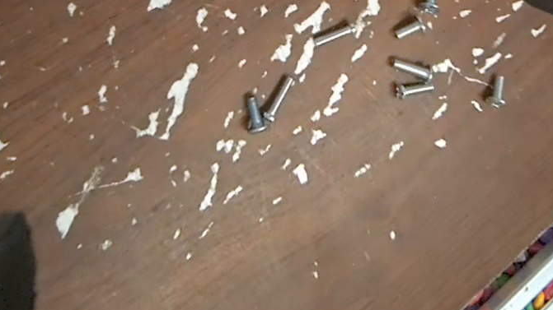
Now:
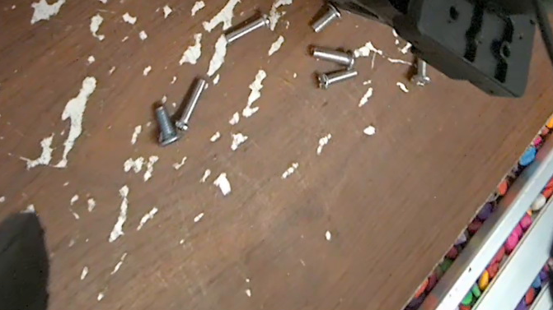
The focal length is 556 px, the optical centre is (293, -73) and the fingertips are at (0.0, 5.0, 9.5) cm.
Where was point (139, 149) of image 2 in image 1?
[230, 133]
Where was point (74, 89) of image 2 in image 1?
[179, 72]
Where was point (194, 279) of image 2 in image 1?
[269, 254]
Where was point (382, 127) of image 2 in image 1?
[453, 141]
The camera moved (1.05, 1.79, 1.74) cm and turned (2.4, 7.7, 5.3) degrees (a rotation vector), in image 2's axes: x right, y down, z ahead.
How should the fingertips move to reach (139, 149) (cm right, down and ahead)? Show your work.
Match in image 1: (230, 133)
Lens distortion: small
With the camera's turn undone = (230, 133) rotated by (-2.4, -7.7, -5.3) degrees = (172, 174)
Parallax in x = 172 - 139 = 33 px
Pixels from centre = 172 - 293 = -121 px
Depth = (focal length * move right - pixels from centre * move ahead) / parallax = (556 * 1.05 - (-121) * 1.74) / 33 = (583.8 - (-210.54)) / 33 = 794.34 / 33 = 24.1 cm
Right of the camera ≈ -6.7 cm
Down from the camera ≈ 9.0 cm
From the fingertips = (right, down, depth) - fingertips = (-6.7, 9.0, 24.1) - (0.0, 5.0, 9.5) = (-6.7, 4.0, 14.6) cm
Between the fingers? no
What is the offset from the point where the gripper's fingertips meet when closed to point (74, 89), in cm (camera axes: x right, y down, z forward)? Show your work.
Match in image 1: (179, 72)
Lens distortion: small
With the camera's turn undone = (179, 72) rotated by (-2.4, -7.7, -5.3) degrees = (113, 117)
Parallax in x = 113 - 74 = 39 px
Pixels from centre = 113 - 293 = -180 px
Depth = (focal length * move right - pixels from centre * move ahead) / parallax = (556 * 1.05 - (-180) * 1.74) / 39 = (583.8 - (-313.2)) / 39 = 897 / 39 = 23.0 cm
Right of the camera ≈ -9.1 cm
Down from the camera ≈ 6.3 cm
From the fingertips = (right, down, depth) - fingertips = (-9.1, 6.3, 23.0) - (0.0, 5.0, 9.5) = (-9.1, 1.3, 13.5) cm
Between the fingers? no
